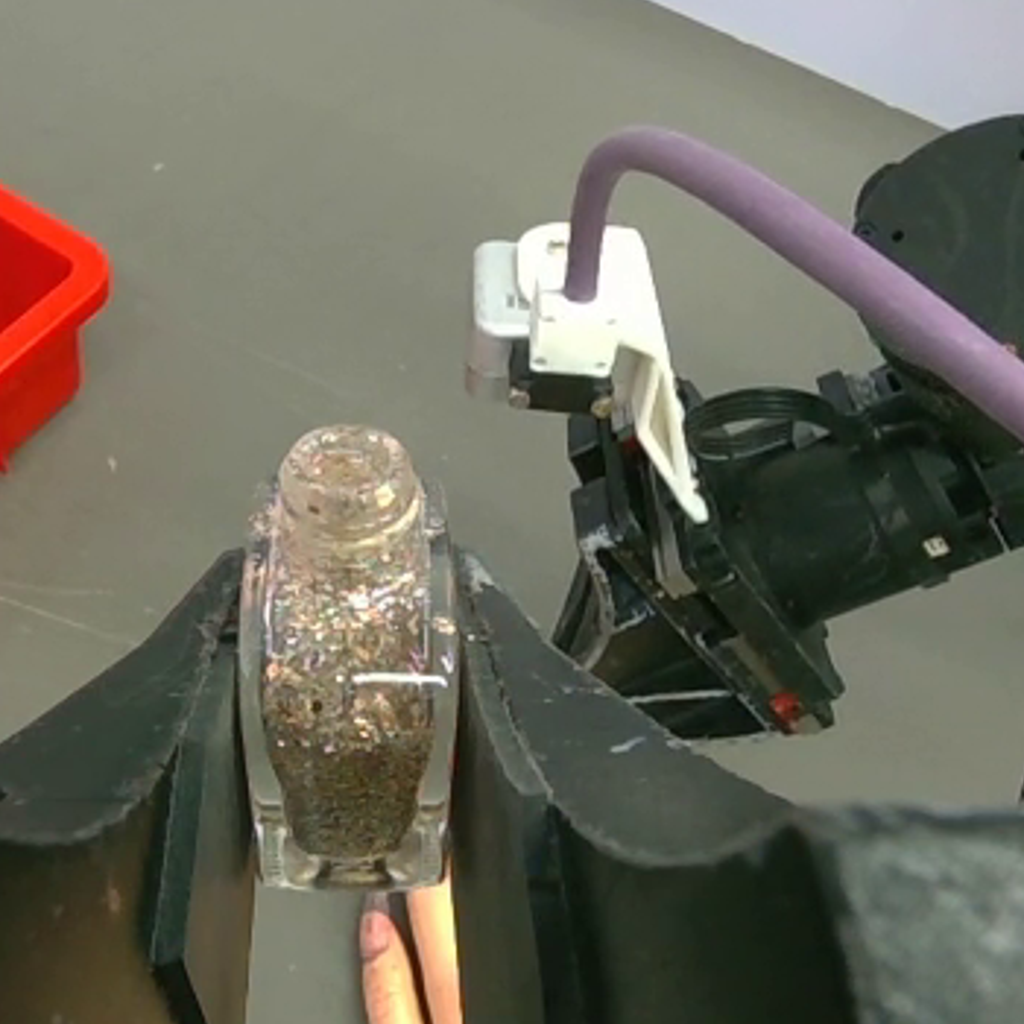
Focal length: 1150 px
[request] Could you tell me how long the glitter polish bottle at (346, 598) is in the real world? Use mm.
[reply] Around 46 mm.
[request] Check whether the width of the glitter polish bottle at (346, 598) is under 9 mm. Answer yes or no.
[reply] No.
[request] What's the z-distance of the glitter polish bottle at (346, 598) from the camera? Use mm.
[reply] Around 105 mm.
